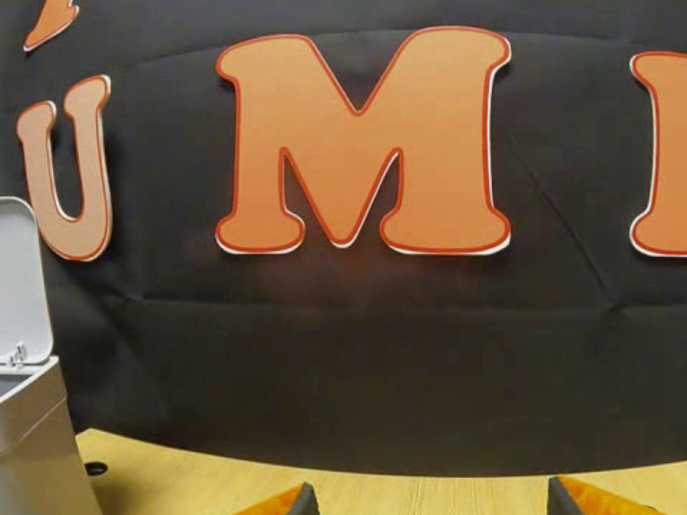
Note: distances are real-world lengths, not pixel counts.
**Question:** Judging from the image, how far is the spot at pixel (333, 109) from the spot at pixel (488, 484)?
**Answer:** 24.3 inches

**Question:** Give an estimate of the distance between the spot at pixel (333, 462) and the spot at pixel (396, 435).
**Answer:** 4.6 inches

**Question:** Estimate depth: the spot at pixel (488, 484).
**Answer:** 22.1 inches

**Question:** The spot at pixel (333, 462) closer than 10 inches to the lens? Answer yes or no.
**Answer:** no

